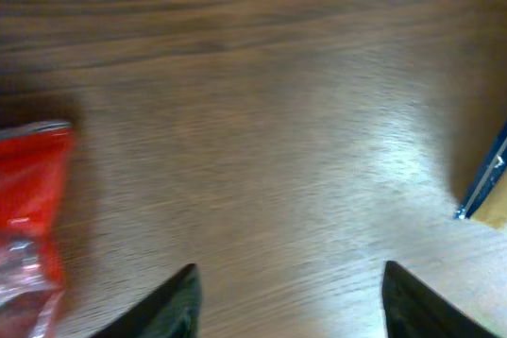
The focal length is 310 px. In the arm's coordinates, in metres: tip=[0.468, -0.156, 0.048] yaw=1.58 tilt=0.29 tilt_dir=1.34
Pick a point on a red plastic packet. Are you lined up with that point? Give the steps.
Red plastic packet: at (31, 147)
Going straight down, the gripper lands at: (257, 185)
Offset right in the picture ≈ -0.072 m
Offset up in the picture ≈ 0.036 m
Picture right, in the arm's axes = (cos(yaw), sin(yaw)) = (cos(1.58), sin(1.58)) = (-0.009, 1.000)
Picture up, in the arm's axes = (-sin(yaw), cos(yaw)) = (-1.000, -0.009)
Move = offset right × picture right + offset up × picture up = -0.072 × (-0.009, 1.000) + 0.036 × (-1.000, -0.009) = (-0.035, -0.072) m
Target = tip + move = (0.468, -0.156) + (-0.035, -0.072) = (0.433, -0.228) m
Distance to move = √((-0.035)² + (-0.072)²) = 0.080 m
Lined up (within 0.02 m)? 0.080 ≥ 0.02, so no
